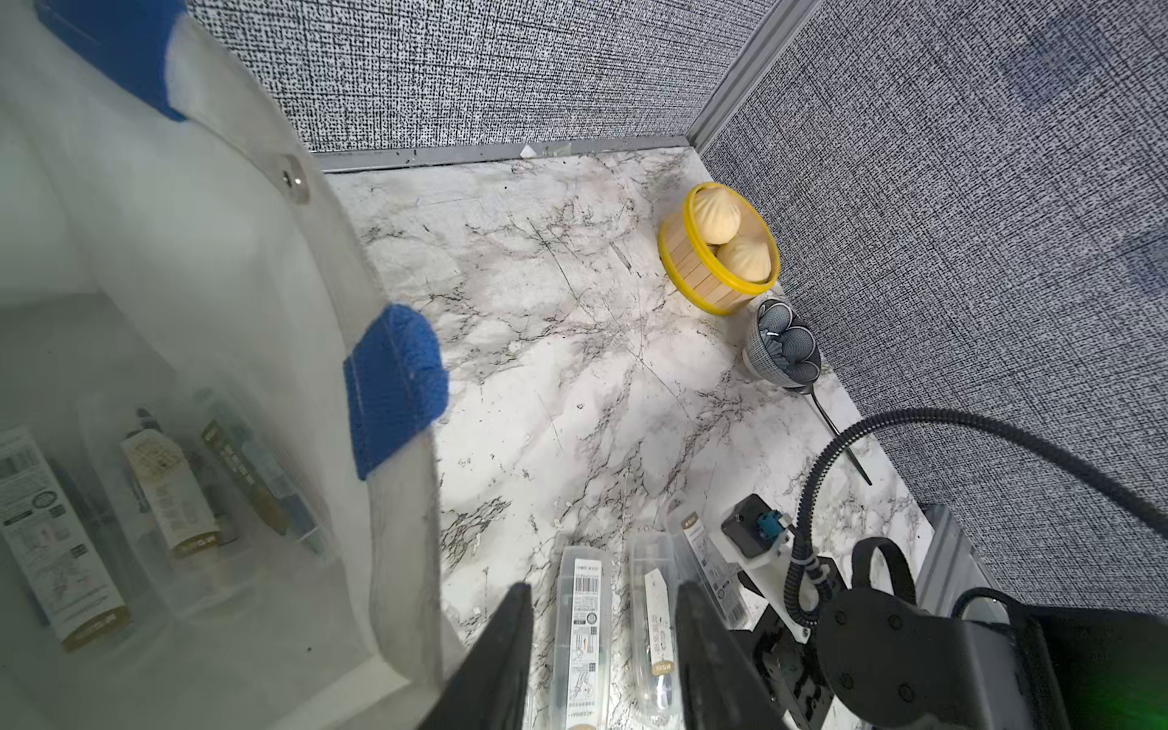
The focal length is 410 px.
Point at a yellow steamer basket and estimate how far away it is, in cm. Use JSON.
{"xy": [712, 287], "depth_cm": 51.6}
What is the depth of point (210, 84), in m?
0.133
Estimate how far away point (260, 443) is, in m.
0.245
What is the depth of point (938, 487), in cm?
66.2
